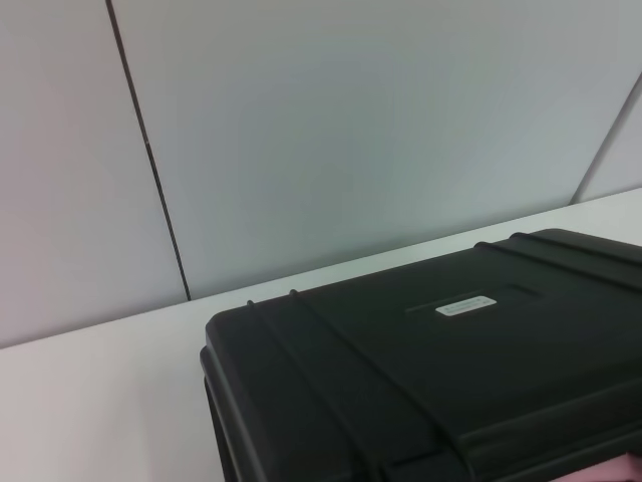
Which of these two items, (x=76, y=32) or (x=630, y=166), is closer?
(x=76, y=32)

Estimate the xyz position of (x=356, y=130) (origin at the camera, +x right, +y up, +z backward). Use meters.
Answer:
(0.034, 0.111, -0.578)

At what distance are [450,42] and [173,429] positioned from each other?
0.411 m

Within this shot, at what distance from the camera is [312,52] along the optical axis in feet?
1.631

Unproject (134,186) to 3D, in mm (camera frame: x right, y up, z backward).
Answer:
(-161, 54, -537)

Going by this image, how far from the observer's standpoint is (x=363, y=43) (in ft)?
1.668

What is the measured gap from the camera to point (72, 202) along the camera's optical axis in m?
0.527

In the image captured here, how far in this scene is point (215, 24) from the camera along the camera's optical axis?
45.0 centimetres

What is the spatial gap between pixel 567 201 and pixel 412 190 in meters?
0.254

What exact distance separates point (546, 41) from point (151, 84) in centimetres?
36.3

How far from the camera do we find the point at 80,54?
1.423ft

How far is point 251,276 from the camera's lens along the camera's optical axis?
0.691m

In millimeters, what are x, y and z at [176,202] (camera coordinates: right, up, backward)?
(-133, 42, -567)

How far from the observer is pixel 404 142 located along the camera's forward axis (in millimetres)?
614

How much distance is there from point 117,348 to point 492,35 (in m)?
0.460

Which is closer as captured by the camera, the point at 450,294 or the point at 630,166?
the point at 450,294

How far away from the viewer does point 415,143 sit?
24.44 inches

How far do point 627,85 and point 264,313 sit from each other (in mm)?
481

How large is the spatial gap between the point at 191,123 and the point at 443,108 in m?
0.246

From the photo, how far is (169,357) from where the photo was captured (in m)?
0.597

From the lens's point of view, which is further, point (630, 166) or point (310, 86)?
point (630, 166)
